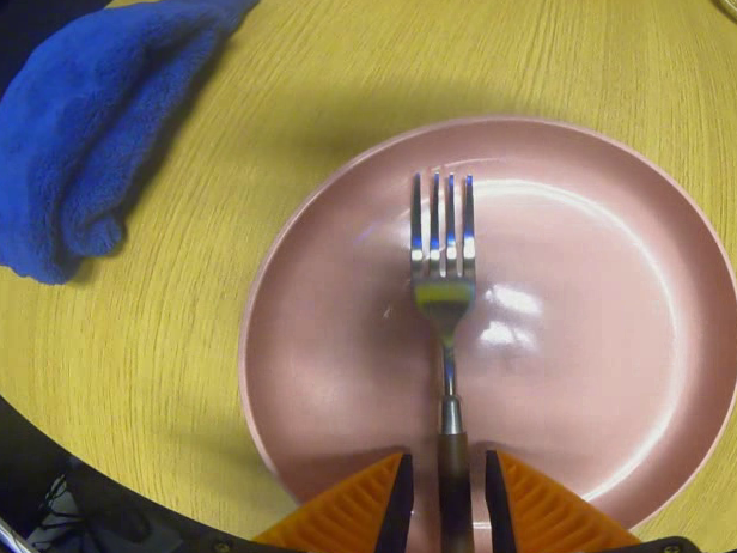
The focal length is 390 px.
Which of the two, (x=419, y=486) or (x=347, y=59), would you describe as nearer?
(x=419, y=486)

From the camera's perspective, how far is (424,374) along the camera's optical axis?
146 mm

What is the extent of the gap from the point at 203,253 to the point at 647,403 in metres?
0.219

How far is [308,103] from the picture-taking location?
173 mm

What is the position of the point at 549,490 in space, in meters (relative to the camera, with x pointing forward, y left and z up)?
(0.095, -0.054, -0.079)

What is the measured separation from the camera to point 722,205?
141mm

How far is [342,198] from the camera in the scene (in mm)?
137

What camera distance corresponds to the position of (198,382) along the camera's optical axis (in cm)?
16.2

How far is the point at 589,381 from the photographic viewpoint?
13.6 centimetres

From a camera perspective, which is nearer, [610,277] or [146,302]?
[610,277]

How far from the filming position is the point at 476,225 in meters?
0.147

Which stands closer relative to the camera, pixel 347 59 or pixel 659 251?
pixel 659 251

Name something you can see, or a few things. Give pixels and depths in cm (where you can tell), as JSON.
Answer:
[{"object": "metal fork", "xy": [443, 266], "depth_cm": 14.3}, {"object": "pink plate", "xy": [616, 340], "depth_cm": 13.6}, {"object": "round wooden table", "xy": [354, 62], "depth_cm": 17.3}, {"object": "crumpled blue towel", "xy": [77, 122]}]

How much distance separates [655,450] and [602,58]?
24.8 cm

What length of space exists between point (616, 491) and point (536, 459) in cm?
5.0

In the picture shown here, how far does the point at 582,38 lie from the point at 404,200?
16.9 cm

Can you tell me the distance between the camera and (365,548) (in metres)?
0.075

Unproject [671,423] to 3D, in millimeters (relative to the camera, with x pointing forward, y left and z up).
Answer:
(124, -135, -78)
